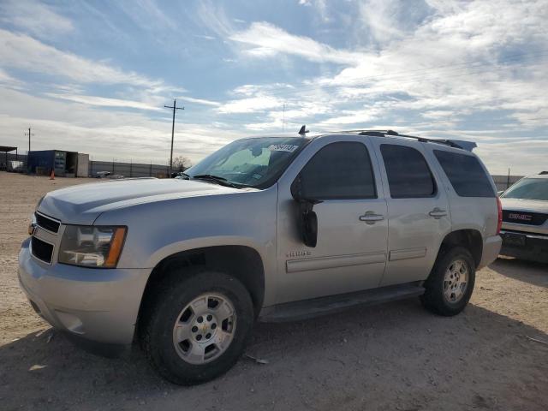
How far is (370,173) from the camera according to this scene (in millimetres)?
4391

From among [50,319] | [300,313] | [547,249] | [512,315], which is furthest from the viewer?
[547,249]

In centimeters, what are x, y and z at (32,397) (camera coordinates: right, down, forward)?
(-161, 128, 303)

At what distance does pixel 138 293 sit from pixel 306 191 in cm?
161

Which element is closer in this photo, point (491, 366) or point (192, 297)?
point (192, 297)

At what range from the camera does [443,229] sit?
494cm

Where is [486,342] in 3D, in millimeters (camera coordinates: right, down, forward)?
(2118, 1368, 4516)

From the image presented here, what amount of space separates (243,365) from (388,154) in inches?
98.3

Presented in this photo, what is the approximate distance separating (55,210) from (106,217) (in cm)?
56

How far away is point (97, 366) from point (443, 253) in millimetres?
3738

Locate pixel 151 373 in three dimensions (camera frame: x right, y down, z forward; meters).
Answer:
(-0.94, 1.29, 3.47)

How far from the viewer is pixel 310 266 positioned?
12.5 ft

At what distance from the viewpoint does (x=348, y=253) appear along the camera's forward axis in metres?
4.04

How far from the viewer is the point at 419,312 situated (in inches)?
211

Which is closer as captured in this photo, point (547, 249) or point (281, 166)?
point (281, 166)

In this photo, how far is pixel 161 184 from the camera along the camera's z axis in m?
3.84

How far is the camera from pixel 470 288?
17.7 feet

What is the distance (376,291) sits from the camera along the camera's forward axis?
4516mm

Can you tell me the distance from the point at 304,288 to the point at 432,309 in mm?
2120

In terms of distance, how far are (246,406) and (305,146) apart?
7.08ft

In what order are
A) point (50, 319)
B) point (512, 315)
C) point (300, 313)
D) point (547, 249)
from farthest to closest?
point (547, 249), point (512, 315), point (300, 313), point (50, 319)

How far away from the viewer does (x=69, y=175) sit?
169ft
